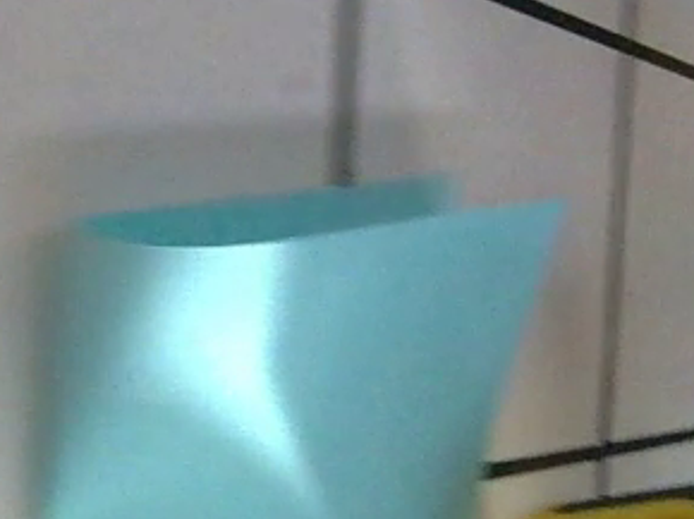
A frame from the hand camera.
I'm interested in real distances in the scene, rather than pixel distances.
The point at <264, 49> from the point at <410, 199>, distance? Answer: approximately 44 mm
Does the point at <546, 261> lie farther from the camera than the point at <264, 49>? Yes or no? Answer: yes
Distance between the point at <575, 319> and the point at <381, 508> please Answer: approximately 75 mm
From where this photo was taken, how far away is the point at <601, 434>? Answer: approximately 240 mm
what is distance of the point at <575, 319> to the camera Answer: approximately 228 mm
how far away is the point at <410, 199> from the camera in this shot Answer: approximately 182 mm
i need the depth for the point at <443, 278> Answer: approximately 191 mm
